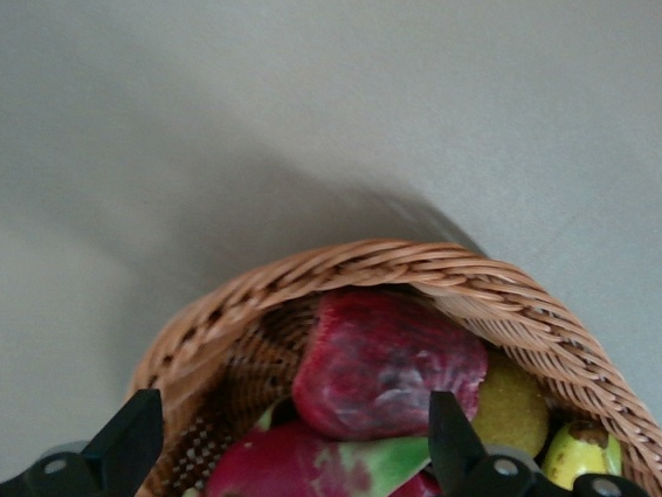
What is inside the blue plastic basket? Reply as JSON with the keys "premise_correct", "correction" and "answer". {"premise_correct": false, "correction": "The basket is brown and woven, not blue plastic.", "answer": "Several red, yellow and green fruit-like items"}
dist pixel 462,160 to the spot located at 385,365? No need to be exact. About 12 centimeters.
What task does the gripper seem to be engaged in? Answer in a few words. Apparently picking or placing fruit-like items at a basket
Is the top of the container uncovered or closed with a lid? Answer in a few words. Uncovered, with no lid
